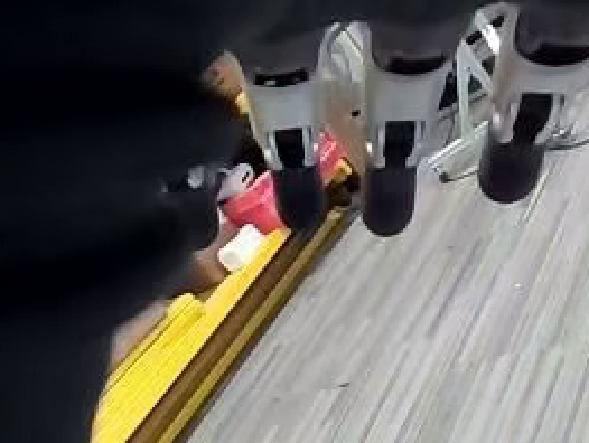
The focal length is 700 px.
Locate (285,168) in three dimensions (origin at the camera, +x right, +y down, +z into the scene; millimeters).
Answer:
(-2, -12, 172)

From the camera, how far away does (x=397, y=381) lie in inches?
48.93

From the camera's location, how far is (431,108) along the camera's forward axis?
15.7cm

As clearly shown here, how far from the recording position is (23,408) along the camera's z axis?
0.064 m

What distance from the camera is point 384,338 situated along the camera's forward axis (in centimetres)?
138.6

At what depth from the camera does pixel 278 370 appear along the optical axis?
1504 millimetres

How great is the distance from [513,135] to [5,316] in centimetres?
12.9

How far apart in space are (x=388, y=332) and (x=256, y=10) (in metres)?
1.363

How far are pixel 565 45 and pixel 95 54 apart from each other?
8.3 centimetres

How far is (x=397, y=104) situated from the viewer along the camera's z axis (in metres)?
0.149

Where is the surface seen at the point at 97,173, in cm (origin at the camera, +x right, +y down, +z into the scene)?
(-1.7, -0.4, 6.2)

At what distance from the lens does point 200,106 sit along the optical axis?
0.226 ft

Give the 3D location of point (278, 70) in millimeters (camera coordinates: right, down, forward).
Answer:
(-3, -27, 132)

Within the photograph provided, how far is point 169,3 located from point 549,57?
0.083 metres

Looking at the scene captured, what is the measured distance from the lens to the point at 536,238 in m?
1.389

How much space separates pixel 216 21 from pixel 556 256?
1323mm

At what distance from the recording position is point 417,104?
150 mm

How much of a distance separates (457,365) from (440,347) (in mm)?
73
